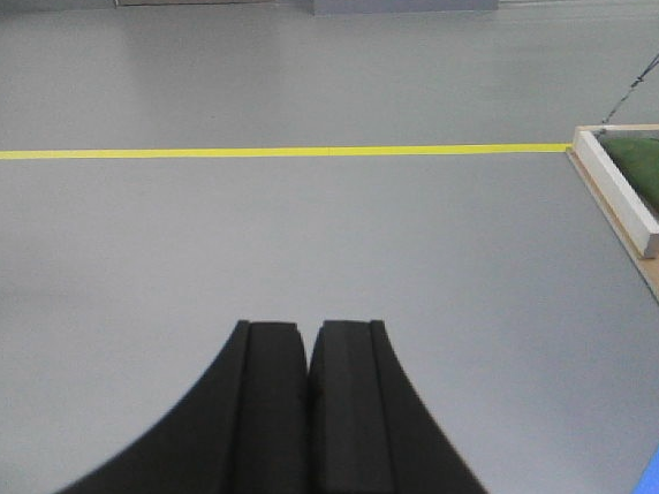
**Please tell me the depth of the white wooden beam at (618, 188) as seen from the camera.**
1.527 m

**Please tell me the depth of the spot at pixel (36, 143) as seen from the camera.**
2.024 m

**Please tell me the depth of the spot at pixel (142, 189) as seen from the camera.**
1.765 m

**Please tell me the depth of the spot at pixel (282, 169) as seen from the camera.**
1.819 m

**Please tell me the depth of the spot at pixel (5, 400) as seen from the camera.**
1.176 m

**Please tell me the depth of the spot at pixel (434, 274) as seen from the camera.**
1.419 m

